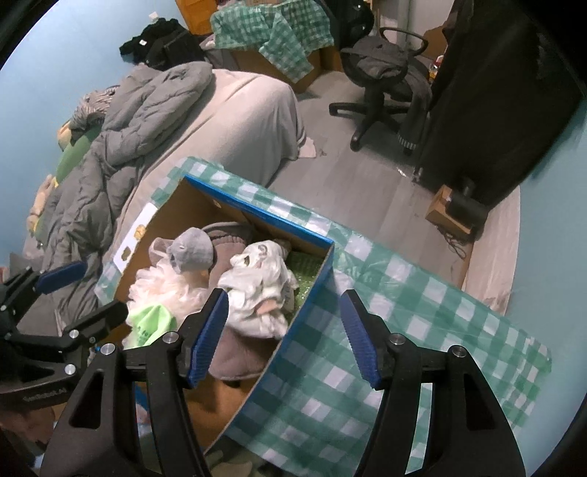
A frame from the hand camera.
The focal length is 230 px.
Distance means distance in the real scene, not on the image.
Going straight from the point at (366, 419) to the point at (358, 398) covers 4.2 centimetres.
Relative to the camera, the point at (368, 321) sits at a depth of 9.0 centimetres.
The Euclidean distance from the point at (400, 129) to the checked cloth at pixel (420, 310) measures 108.3 centimetres.
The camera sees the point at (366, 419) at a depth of 23.1 centimetres.
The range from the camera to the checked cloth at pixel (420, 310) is 27.2 centimetres.
